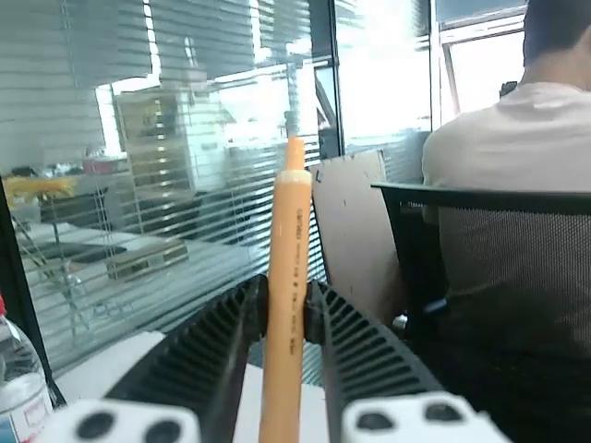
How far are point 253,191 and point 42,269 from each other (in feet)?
1.678

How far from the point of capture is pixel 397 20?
1668 mm

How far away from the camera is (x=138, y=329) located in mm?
833

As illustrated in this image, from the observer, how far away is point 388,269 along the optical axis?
1.370m

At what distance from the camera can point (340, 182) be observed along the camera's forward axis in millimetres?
1207

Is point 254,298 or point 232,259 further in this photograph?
point 232,259

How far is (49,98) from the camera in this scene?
71.7 centimetres

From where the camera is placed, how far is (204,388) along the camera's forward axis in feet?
0.282

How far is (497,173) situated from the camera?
0.717 meters

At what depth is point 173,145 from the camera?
899 mm

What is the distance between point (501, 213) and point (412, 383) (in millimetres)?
604

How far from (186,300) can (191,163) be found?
30.5 cm

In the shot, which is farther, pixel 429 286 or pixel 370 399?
pixel 429 286

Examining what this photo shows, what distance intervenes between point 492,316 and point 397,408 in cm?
70.9

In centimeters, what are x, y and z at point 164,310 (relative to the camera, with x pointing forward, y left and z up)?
(88.4, 29.5, -18.8)

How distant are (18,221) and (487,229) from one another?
755mm

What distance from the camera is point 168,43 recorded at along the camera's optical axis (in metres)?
0.882

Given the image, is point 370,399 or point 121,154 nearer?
point 370,399

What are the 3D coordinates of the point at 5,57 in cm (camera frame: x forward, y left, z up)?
(66.4, 48.0, 26.4)

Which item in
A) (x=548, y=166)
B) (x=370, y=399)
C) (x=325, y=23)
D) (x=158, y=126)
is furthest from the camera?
(x=325, y=23)

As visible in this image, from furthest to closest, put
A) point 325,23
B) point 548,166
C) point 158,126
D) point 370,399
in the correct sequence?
point 325,23 → point 158,126 → point 548,166 → point 370,399

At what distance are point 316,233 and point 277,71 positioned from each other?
1.500 ft

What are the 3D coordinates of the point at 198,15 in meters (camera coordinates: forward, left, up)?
(0.937, 0.238, 0.463)
